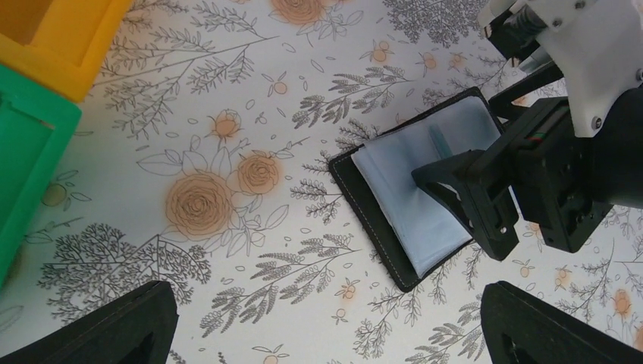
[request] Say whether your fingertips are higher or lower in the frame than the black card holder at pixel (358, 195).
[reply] Lower.
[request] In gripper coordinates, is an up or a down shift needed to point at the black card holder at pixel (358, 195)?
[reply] Down.
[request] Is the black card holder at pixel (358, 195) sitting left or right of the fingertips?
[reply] Right.
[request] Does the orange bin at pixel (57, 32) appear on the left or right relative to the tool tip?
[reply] Left.
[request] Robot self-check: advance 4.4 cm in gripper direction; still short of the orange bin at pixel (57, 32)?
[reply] Yes.
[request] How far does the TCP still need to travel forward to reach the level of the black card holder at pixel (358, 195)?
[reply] 0.131 m.
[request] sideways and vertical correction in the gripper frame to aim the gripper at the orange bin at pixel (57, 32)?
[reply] Left: 0.133 m, then up: 0.070 m.
